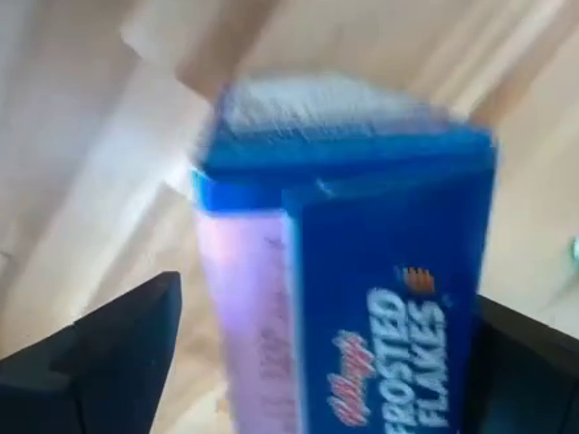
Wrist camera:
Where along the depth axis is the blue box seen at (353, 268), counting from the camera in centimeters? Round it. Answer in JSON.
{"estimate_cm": 6}
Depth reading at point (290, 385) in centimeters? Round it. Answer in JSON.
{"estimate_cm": 7}
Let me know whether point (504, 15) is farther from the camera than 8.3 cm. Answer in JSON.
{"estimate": true}
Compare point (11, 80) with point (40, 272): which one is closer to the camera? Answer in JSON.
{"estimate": "point (11, 80)"}
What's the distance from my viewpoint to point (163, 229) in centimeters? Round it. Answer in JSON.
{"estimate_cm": 19}
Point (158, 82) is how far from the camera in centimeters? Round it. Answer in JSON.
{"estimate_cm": 16}
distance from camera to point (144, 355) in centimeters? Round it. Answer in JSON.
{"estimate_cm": 8}
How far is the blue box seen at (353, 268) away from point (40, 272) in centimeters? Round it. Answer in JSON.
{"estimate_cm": 18}
